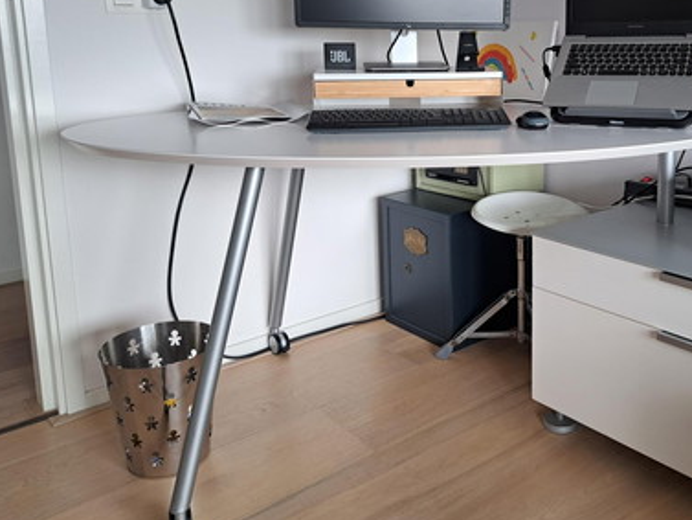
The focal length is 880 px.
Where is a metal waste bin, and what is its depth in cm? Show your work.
Location: (155, 392)
Opposite edges: (147, 474), (162, 322)
Apparent span = √((162 - 147)² + (474 - 322)²) = 153 px
Real span ≈ 32.0 cm
Distance = focal length · real span / apparent span = 880 · 32.0 / 153 = 184.1 cm
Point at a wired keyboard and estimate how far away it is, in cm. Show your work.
Location: (406, 118)
Opposite edges: (307, 122), (507, 116)
Apparent span = √((507 - 307)² + (122 - 116)²) = 200 px
Real span ≈ 40.7 cm
Distance = focal length · real span / apparent span = 880 · 40.7 / 200 = 179.1 cm
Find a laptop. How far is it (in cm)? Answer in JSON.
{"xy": [636, 28], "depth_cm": 196.4}
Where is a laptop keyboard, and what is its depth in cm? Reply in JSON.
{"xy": [632, 59], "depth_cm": 191.5}
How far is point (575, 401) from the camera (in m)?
1.903
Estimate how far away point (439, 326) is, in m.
2.410
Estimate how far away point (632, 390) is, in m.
1.786
